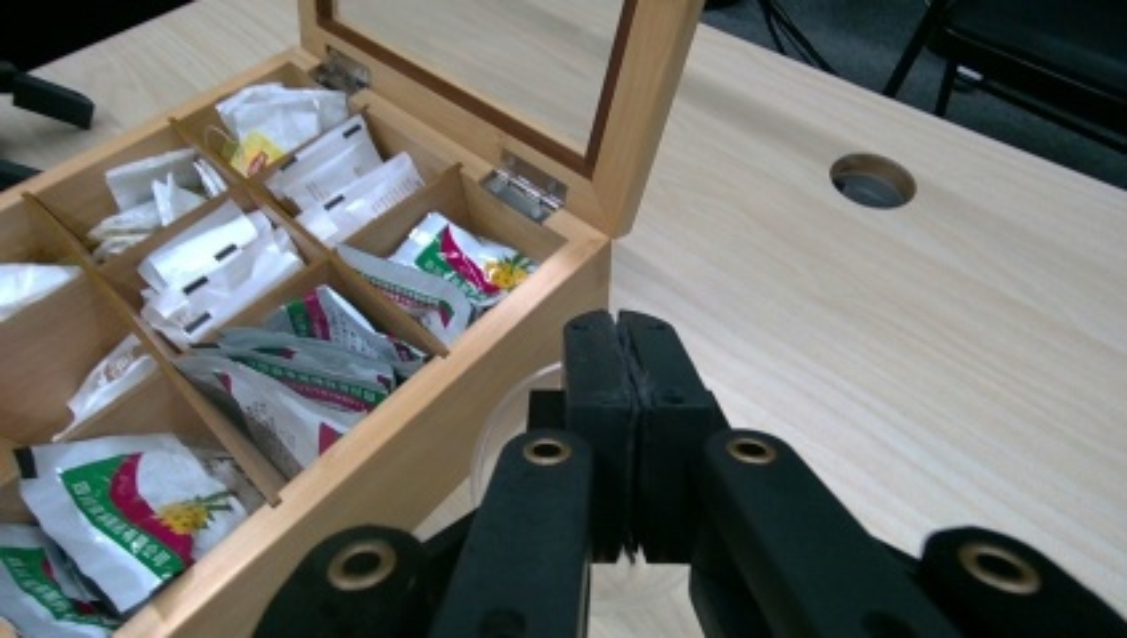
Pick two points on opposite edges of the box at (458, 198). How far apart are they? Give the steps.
Real size ≈ 24.1 cm
Endpoints: (89, 438), (686, 50)
Size in pixels = √((686 - 89)² + (438 - 50)²) = 712 px
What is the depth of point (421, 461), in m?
0.21
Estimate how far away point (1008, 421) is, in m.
0.26
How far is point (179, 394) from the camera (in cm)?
21.1
